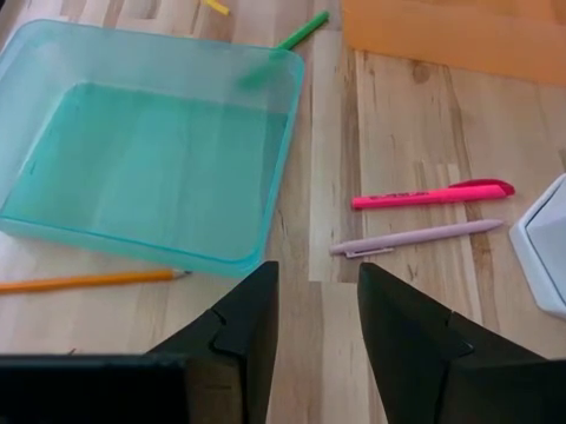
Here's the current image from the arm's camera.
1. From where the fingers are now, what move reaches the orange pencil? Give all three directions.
Left by 21.6cm, down by 10.1cm and forward by 16.6cm.
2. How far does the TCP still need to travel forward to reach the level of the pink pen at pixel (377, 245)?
18.6cm.
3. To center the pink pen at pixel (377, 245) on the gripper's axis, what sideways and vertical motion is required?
Right by 6.0cm and down by 7.3cm.
